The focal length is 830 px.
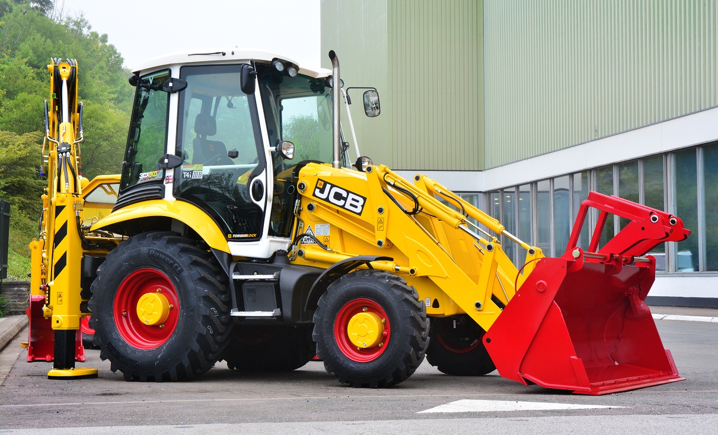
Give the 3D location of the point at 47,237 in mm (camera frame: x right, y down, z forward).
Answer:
(-3900, 252, 10398)

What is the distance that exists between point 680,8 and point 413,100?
12391 millimetres

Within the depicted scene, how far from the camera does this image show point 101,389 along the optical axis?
25.3 feet

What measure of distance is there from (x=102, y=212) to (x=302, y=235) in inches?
207

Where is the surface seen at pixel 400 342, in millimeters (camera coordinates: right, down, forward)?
(358, 1080, 7176)

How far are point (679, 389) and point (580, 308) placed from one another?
1.09m

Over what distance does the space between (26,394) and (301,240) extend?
293 centimetres

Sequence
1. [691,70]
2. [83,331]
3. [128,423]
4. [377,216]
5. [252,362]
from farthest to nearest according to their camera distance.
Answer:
[691,70], [83,331], [252,362], [377,216], [128,423]

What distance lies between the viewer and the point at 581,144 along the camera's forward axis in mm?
27109

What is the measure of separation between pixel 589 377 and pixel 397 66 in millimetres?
26378

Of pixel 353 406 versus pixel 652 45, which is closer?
pixel 353 406

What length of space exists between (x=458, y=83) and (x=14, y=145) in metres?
16.7

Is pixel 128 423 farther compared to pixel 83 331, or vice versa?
pixel 83 331

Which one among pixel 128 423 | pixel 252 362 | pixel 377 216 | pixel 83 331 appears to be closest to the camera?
pixel 128 423

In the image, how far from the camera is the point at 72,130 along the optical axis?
9.52m

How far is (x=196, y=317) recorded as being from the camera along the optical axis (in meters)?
7.98

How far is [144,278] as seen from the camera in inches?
336

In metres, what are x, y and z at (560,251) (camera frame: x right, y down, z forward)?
(7.09, 1.19, 29.23)

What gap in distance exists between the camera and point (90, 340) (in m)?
12.1

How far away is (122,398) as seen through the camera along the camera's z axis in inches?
276

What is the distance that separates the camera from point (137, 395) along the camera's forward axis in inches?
285

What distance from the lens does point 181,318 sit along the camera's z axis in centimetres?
808

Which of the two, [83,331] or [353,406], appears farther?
[83,331]
